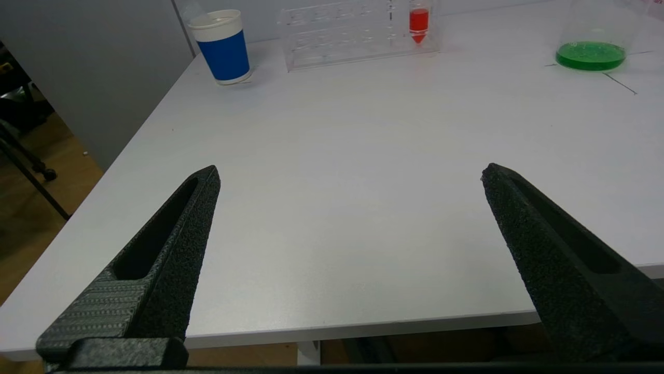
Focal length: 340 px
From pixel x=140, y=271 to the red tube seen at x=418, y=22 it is 52.5 centimeters.
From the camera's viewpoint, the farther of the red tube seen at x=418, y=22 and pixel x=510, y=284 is the red tube seen at x=418, y=22.
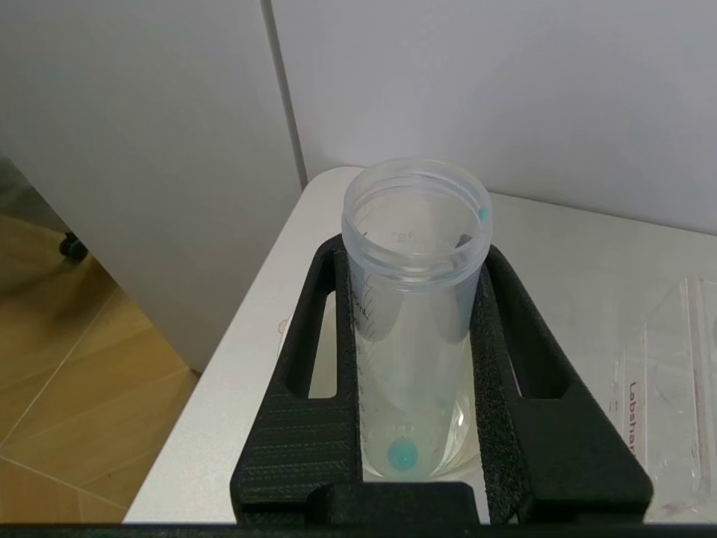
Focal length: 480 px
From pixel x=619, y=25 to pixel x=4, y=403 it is 137.5 centimeters.
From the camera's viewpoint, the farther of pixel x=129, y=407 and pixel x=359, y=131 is pixel x=129, y=407.
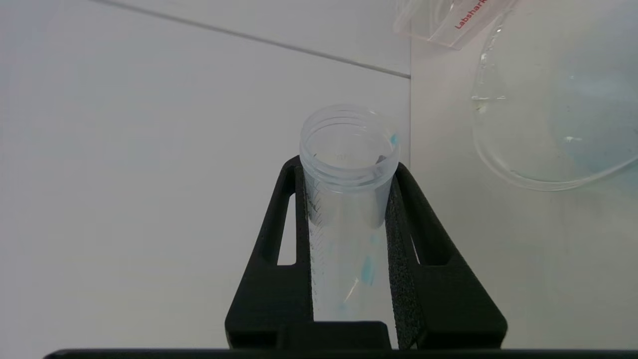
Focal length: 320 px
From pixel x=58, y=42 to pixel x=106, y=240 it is 21.8 centimeters.
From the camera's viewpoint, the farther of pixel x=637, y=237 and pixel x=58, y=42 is pixel x=58, y=42.
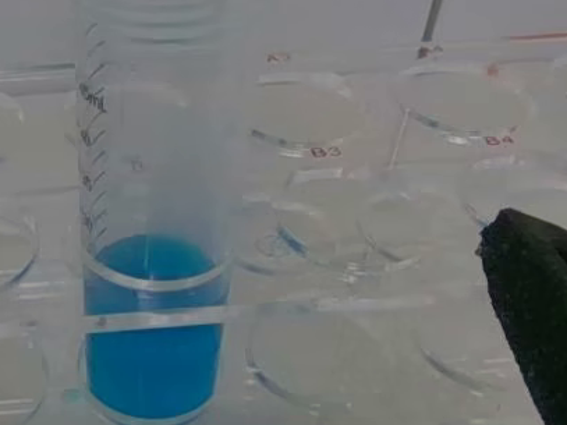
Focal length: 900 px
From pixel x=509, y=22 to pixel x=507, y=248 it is 25.6 centimeters.
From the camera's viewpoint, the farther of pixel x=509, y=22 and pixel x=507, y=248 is pixel x=509, y=22.
